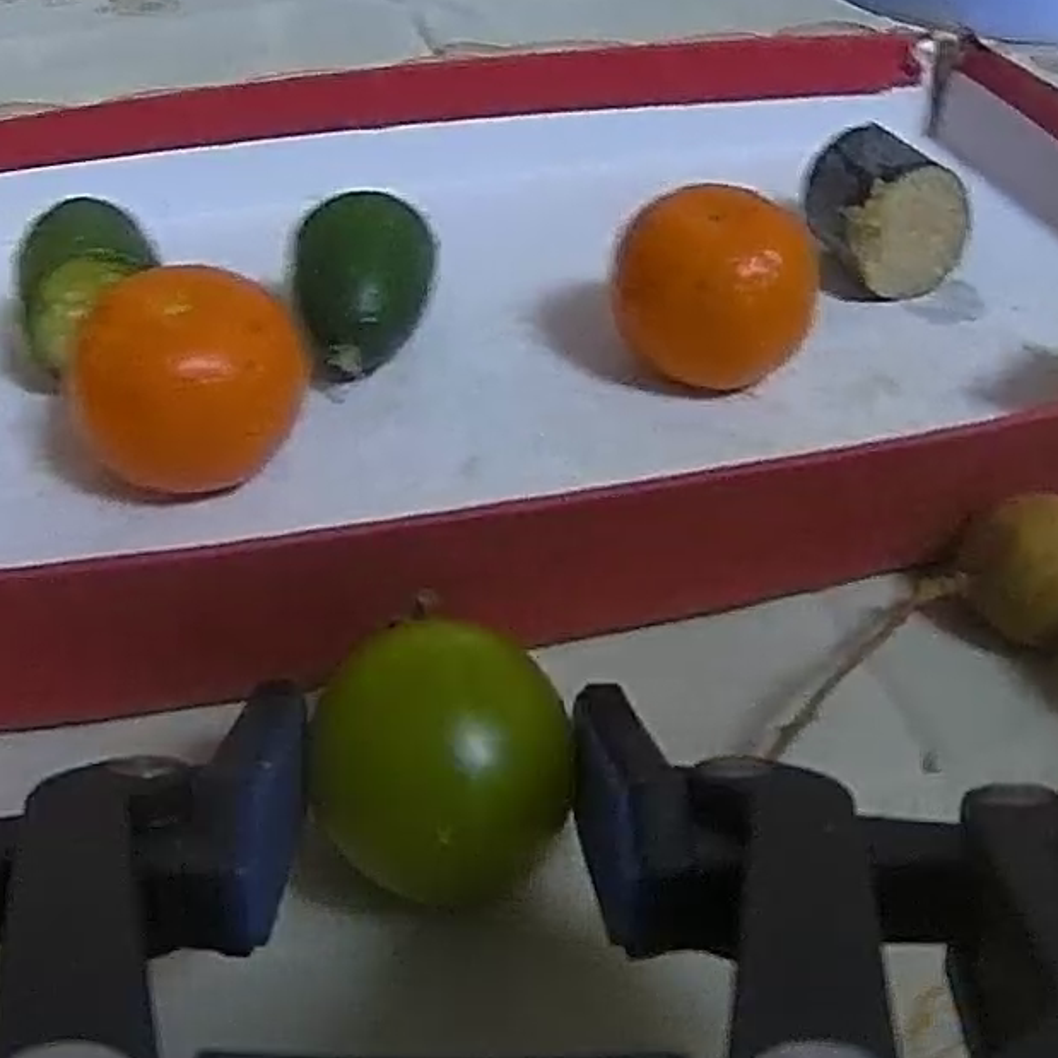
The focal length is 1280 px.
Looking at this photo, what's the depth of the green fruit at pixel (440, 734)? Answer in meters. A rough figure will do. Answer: 0.14 meters
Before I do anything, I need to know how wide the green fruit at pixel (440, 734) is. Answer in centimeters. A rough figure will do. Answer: 3 centimeters
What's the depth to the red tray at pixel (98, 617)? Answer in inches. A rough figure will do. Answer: 7 inches
